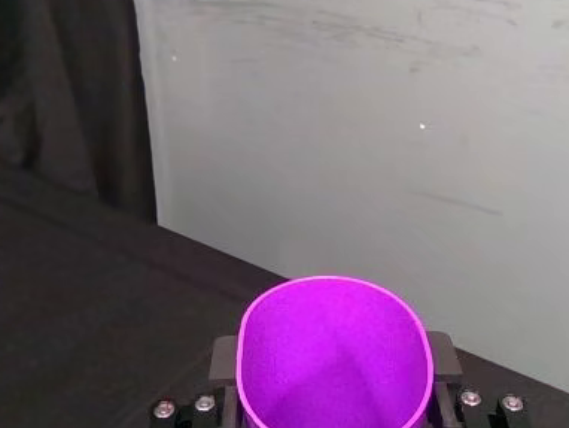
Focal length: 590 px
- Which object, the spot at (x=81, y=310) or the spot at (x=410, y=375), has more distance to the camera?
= spot at (x=81, y=310)
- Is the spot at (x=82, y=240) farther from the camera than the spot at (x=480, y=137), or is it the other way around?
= spot at (x=480, y=137)
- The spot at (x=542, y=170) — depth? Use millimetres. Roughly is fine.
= 634
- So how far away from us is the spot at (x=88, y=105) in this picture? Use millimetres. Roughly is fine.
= 893
